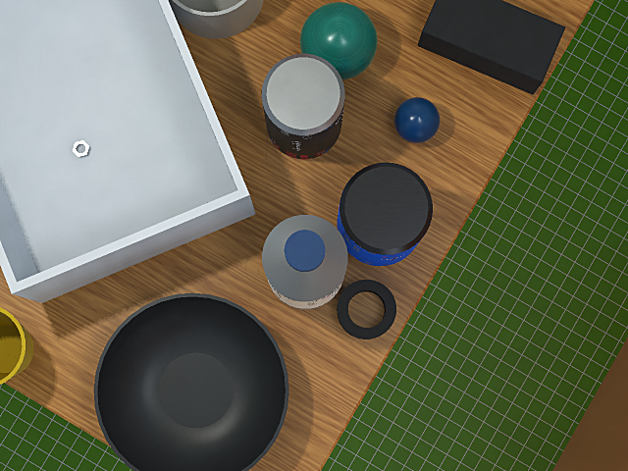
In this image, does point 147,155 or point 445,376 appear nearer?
point 147,155

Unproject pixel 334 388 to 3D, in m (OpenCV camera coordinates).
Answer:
(0.017, 0.131, 1.166)

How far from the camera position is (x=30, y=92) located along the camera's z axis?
1.191m

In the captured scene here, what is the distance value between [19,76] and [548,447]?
119.0cm

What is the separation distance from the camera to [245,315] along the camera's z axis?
1.130 metres

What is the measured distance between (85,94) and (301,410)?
33.4cm

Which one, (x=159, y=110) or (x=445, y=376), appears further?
(x=445, y=376)

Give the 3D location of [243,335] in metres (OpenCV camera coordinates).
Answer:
(-0.060, 0.085, 1.153)

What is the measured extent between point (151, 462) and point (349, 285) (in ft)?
0.732

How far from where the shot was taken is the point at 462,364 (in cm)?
210.9

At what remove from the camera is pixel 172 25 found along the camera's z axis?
107.8cm

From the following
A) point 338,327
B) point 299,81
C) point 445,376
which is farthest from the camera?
point 445,376

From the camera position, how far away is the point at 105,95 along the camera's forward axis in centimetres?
119.1

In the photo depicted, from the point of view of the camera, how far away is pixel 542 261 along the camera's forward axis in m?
2.127

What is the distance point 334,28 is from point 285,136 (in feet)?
0.353

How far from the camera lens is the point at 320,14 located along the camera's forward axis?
1.144m

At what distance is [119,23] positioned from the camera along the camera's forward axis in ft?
3.931
